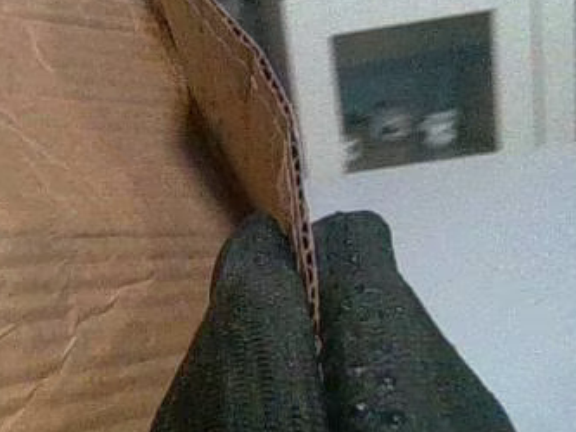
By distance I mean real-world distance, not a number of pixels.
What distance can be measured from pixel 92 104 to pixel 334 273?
0.09m

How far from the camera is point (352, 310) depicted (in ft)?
0.23

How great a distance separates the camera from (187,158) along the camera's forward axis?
144mm

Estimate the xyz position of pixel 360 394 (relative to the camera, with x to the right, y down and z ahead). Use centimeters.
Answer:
(0.6, 1.6, 6.2)

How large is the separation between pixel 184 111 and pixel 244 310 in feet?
0.29

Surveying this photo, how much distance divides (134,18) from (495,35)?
938 mm

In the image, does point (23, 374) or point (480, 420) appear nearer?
point (480, 420)

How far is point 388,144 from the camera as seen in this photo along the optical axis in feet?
3.52

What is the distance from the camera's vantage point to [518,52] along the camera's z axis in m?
1.02

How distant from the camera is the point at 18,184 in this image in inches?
4.77

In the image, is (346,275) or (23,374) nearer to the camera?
(346,275)

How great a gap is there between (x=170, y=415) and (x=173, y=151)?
0.09 meters

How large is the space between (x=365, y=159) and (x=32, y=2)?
3.085ft

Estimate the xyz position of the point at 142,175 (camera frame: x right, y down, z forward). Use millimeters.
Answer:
(-29, -8, 136)

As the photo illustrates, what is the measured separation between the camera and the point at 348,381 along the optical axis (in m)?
0.06

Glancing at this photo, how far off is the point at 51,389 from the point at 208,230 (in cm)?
4.4

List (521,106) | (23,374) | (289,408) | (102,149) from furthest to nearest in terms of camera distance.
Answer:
(521,106)
(102,149)
(23,374)
(289,408)

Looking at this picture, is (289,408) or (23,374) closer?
(289,408)

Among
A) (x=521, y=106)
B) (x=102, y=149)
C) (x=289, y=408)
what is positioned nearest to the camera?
(x=289, y=408)

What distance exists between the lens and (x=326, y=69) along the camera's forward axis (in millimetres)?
998

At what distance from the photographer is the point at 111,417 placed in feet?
0.35

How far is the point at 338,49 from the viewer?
1000 mm

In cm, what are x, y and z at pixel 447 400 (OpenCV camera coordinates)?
(1.4, 1.6, 6.3)
